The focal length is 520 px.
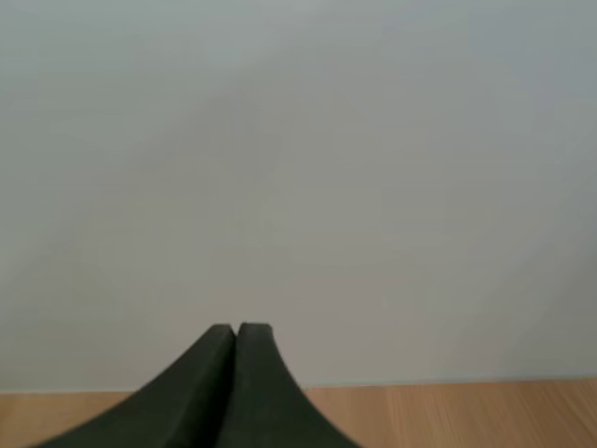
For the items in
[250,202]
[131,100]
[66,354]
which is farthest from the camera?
[66,354]

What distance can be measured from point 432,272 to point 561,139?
5.72 inches

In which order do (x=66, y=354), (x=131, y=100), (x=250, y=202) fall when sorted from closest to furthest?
(x=131, y=100) → (x=250, y=202) → (x=66, y=354)

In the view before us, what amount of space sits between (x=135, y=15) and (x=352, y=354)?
1.099 feet

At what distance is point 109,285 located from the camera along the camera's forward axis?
437 millimetres

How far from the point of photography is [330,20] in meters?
0.335

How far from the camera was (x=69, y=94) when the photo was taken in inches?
13.89

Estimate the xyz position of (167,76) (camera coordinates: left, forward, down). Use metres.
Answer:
(0.089, 0.349, -0.100)

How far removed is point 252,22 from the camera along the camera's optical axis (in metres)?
0.333

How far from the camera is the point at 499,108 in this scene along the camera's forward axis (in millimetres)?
370

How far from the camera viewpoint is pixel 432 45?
13.58 inches

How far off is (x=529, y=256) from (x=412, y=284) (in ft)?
0.329

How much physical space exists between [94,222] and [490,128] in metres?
0.308

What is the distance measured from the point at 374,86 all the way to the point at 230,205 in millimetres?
139

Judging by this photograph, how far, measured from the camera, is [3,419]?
19.37 inches

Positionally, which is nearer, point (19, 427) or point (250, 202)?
point (250, 202)

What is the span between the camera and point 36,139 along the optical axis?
1.208 feet

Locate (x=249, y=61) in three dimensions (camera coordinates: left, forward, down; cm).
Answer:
(3.3, 34.6, -11.0)

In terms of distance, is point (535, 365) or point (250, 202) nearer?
point (250, 202)

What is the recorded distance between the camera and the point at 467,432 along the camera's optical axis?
18.62 inches

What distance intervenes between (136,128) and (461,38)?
233mm

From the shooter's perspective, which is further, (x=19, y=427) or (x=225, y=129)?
(x=19, y=427)

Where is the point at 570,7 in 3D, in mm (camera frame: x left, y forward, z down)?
(-180, 336, -143)
